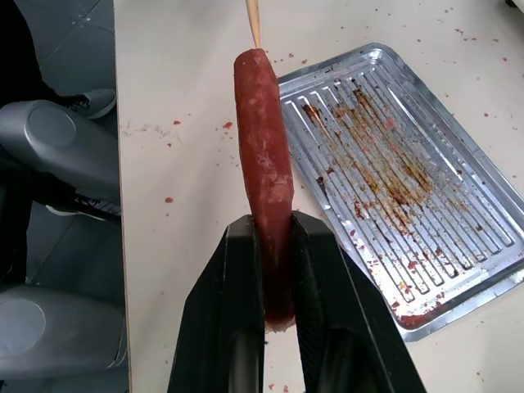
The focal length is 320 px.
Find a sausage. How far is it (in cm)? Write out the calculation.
Position in the image: (262, 155)
Edges: (248, 50), (290, 321)
Size in the image = sqrt((290 - 248)^2 + (321 - 50)^2) = 274 px
Actual size: about 8.7 cm
Distance = focal length * actual size / size in the image = 320 * 8.7 / 274 = 10.2 cm
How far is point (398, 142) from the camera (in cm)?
26.4
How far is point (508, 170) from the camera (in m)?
0.257
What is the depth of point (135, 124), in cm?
27.3
